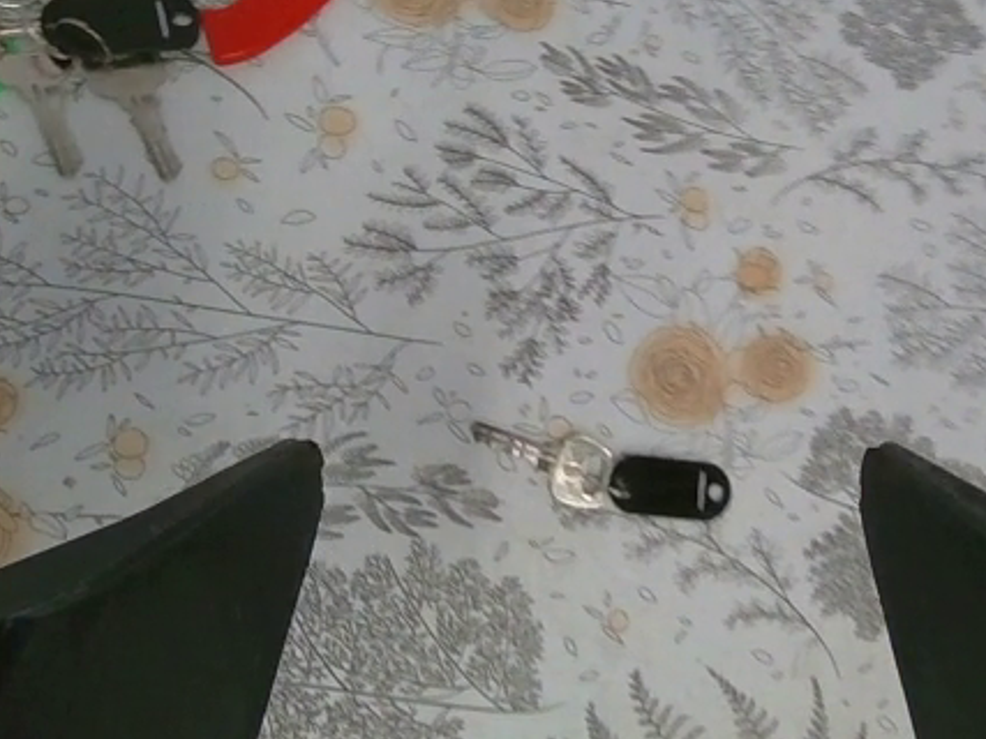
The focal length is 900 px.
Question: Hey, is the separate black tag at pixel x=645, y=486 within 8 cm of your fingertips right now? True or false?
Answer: false

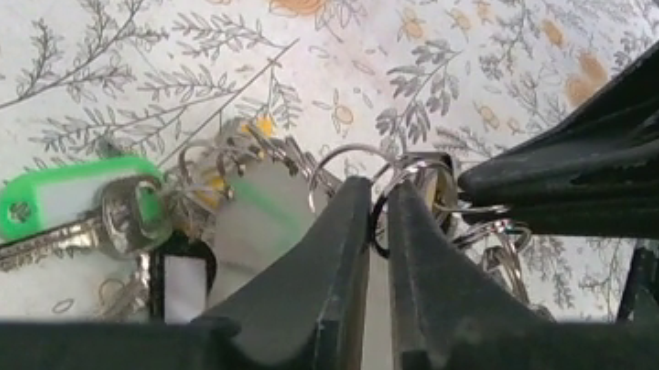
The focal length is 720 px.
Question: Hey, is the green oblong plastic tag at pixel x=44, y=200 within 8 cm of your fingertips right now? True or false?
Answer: false

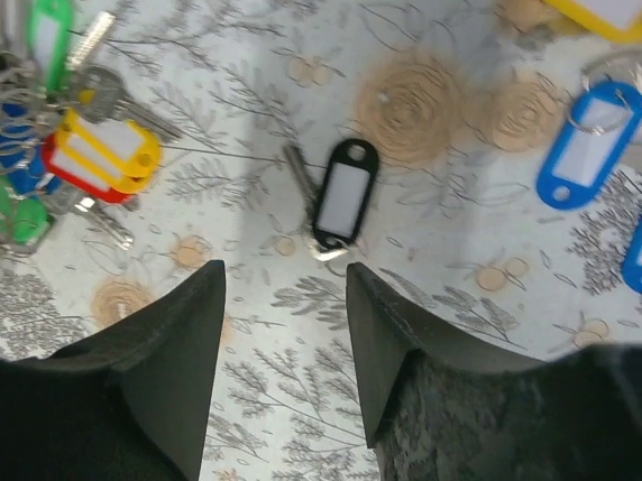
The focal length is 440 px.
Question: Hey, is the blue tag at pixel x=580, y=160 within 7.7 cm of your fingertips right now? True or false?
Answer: false

